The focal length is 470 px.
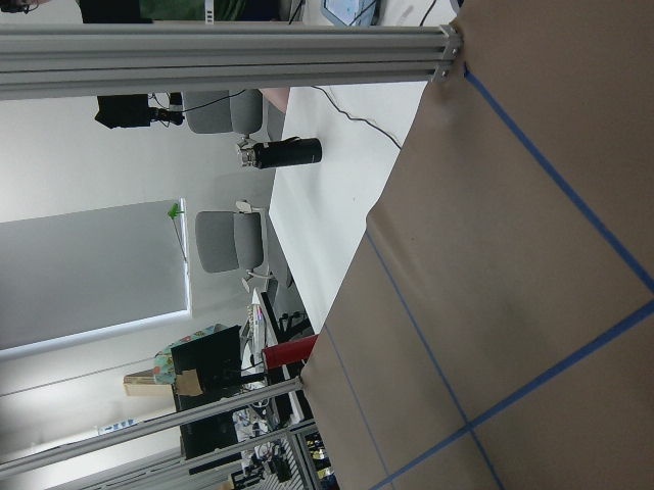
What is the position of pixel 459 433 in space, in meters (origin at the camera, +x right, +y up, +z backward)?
(0.212, -0.307, -0.764)

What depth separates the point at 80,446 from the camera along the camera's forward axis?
1310 mm

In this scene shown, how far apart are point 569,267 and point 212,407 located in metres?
1.204

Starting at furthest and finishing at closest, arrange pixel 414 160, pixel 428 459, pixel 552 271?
pixel 428 459
pixel 414 160
pixel 552 271

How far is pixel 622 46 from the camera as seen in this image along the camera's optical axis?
16.40 inches

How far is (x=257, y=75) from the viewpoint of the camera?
520mm

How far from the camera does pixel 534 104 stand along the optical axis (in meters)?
0.514

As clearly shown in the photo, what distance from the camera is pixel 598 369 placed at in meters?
0.500

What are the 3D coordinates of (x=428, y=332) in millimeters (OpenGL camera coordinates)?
(168, -149, -793)

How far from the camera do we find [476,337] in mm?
679

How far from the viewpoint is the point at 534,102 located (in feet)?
1.683

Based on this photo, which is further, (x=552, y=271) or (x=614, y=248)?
(x=552, y=271)

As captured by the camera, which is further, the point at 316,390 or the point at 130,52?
the point at 316,390

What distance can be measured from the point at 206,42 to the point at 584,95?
1.226ft

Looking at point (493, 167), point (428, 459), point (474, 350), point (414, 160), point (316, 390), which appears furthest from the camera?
point (316, 390)

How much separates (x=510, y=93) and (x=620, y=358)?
30.8 cm

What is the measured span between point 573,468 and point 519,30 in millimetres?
507

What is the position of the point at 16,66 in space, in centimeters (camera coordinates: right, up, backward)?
(-27.9, 15.9, -42.2)

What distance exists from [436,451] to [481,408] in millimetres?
192

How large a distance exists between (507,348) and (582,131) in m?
0.296

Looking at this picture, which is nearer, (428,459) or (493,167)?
(493,167)

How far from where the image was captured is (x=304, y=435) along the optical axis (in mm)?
2054

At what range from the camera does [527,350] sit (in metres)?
0.591
